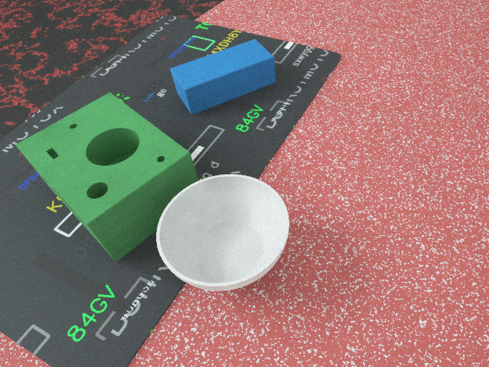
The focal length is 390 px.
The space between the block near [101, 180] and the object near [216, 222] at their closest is 1.7 cm.
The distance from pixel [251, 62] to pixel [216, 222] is 18.2 cm.
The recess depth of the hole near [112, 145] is 3.1 cm.
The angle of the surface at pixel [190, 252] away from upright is 44 deg.
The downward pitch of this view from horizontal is 50 deg.
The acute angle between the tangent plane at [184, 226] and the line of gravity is 34 deg.
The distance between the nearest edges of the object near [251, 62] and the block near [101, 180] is 5.9 cm.
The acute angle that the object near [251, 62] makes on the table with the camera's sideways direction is 26 deg.
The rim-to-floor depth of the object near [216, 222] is 3.3 cm.
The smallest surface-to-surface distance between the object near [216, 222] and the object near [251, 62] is 12.7 cm.
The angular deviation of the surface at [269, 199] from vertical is 18 deg.
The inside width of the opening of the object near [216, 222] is 8.5 cm.
